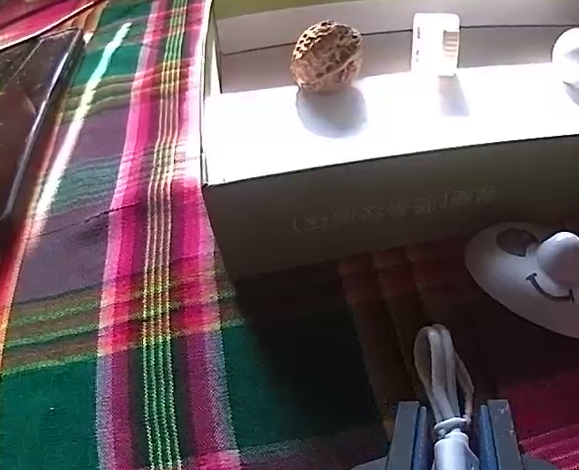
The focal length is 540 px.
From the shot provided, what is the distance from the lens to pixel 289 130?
0.682 ft

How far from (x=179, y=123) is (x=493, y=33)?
0.16m

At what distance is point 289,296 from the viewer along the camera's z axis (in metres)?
0.16

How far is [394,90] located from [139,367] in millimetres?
150

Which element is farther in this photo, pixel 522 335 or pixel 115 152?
pixel 115 152

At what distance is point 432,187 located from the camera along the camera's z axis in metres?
0.14

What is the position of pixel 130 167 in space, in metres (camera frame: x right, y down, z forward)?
(-0.064, -0.027, 0.210)

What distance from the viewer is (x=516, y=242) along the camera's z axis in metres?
0.13

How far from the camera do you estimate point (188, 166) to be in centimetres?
20.4

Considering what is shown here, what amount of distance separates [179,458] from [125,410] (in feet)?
0.07

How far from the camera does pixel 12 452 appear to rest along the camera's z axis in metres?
0.13

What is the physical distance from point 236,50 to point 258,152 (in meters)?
0.08

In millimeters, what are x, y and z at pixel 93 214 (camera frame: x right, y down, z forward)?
(-74, -8, 194)

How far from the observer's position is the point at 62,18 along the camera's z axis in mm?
350

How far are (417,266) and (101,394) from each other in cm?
9.9

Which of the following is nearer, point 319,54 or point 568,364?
point 568,364

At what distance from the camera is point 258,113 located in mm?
219

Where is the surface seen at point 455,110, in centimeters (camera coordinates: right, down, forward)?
(6.5, -5.1, 20.9)

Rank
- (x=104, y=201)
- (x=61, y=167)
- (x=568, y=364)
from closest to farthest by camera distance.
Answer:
(x=568, y=364) < (x=104, y=201) < (x=61, y=167)

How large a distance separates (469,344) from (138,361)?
3.67 inches

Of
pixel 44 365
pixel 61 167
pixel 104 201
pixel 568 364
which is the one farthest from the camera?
pixel 61 167

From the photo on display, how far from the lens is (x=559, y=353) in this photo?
131mm

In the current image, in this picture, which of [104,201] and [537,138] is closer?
[537,138]
